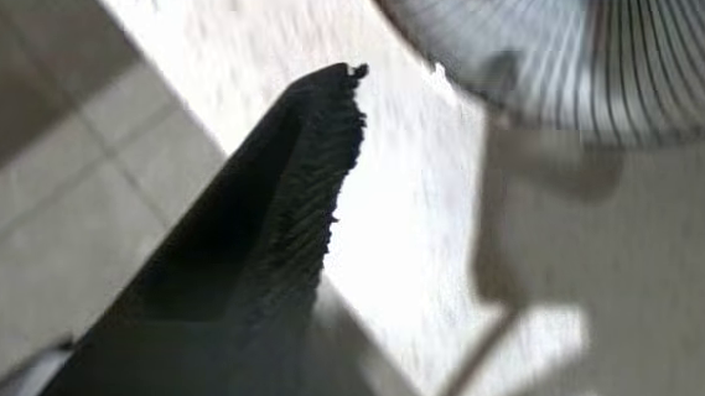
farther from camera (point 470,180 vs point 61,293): point 61,293
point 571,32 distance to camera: 23.8cm
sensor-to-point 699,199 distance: 25.0cm
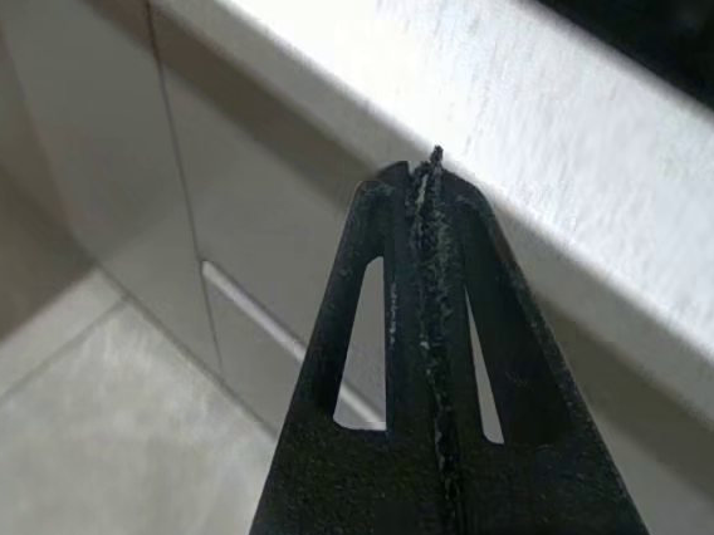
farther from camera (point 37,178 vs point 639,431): point 37,178
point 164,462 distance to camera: 111.1cm
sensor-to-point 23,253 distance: 125.2cm
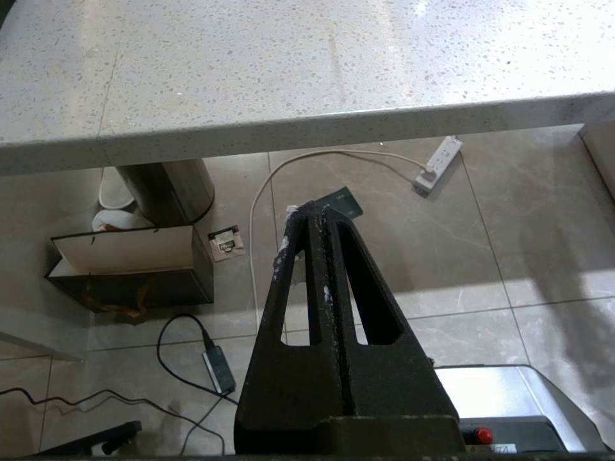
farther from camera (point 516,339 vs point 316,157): point 316,157
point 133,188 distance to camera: 104.5cm
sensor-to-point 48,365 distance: 102.1cm
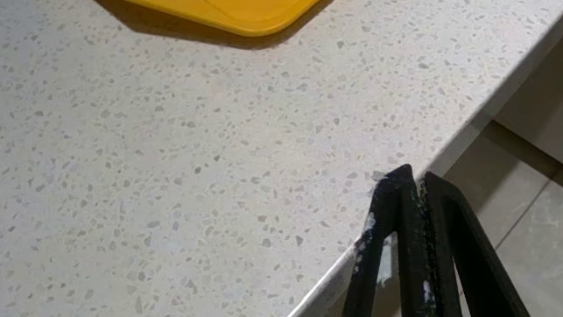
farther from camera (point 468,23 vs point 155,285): point 468,23
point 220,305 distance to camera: 25.5cm
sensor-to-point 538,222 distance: 110.5cm
